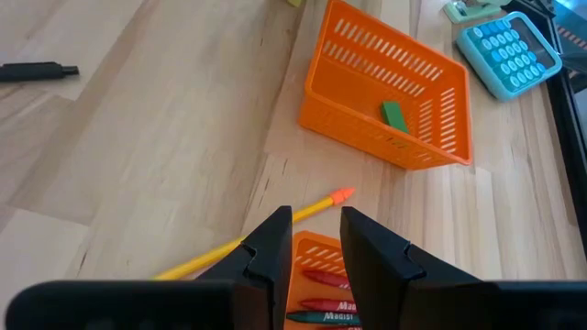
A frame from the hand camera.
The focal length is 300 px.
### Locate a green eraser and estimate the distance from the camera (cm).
<394, 116>, 30.1 cm

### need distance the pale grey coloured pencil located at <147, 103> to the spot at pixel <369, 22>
I don't see any pale grey coloured pencil in this image.

